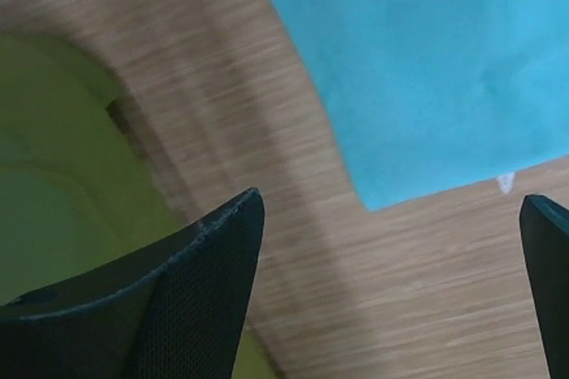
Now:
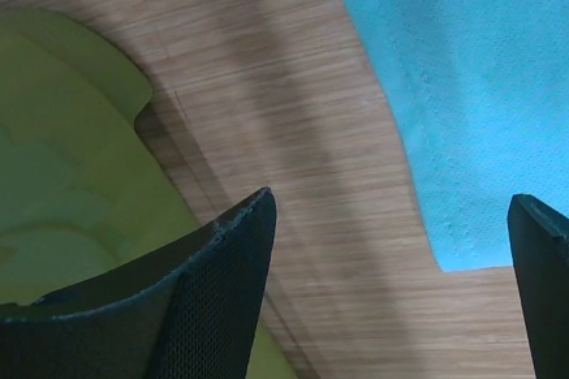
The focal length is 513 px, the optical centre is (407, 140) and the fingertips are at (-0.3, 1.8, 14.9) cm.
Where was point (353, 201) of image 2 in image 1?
[290, 167]
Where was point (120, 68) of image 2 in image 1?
[93, 70]
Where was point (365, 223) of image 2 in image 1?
[302, 187]
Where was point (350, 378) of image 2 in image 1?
[304, 355]
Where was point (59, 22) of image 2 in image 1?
[40, 40]
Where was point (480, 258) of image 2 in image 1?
[396, 194]
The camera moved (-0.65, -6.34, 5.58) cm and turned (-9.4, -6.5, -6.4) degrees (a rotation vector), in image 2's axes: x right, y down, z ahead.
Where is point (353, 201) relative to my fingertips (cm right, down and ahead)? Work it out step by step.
Same point in image 1: (290, 167)
Lens distortion: small
Corrected for the turn = (290, 167) rotated by (9.4, 6.5, 6.4) degrees = (352, 73)
Shift in y = 73 - 201 = -128 px
Pixels from centre = 73 - 140 = -67 px
Depth = (focal length * move down - pixels from centre * move ahead) / shift = (513 * (-6.34) - (-67) * 5.58) / (-128) = (-3252.42 - (-373.86)) / (-128) = -2878.56 / (-128) = 22.5 cm
Right of the camera = (x - centre x) * depth / focal length = (353 - 407) * 22.5 / 513 = -2.4 cm
Down from the camera = (y - centre y) * depth / focal length = (201 - 140) * 22.5 / 513 = 2.7 cm
Offset = (right, down, depth) - fingertips = (-2.4, 2.7, 22.5) - (-0.3, 1.8, 14.9) = (-2.1, 0.9, 7.6) cm
Is that point where the fingertips would close? no
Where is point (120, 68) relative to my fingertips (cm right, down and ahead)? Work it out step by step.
Same point in image 1: (93, 70)
Lens distortion: small
Corrected for the turn = (93, 70) rotated by (9.4, 6.5, 6.4) degrees = (171, -43)
Shift in y = -43 - 68 = -111 px
Pixels from centre = -43 - 140 = -183 px
Depth = (focal length * move down - pixels from centre * move ahead) / shift = (513 * (-6.34) - (-183) * 5.58) / (-111) = (-3252.42 - (-1021.14)) / (-111) = -2231.28 / (-111) = 20.1 cm
Right of the camera: about -11.4 cm
Down from the camera: about -2.9 cm
Offset = (right, down, depth) - fingertips = (-11.4, -2.9, 20.1) - (-0.3, 1.8, 14.9) = (-11.1, -4.7, 5.2) cm
Is that point where the fingertips would close? no
